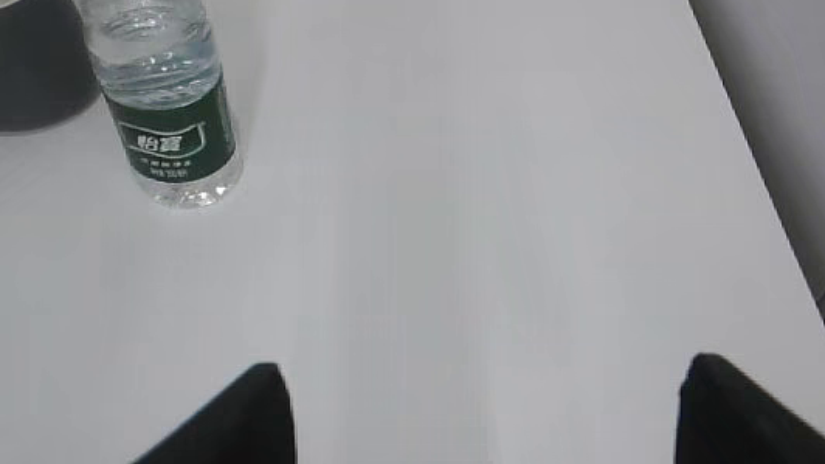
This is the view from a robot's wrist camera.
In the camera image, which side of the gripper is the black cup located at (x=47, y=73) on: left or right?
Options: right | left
left
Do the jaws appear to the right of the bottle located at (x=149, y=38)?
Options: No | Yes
Yes
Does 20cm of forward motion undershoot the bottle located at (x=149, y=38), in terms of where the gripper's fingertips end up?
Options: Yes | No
Yes
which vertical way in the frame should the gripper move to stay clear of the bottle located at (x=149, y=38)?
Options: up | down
down
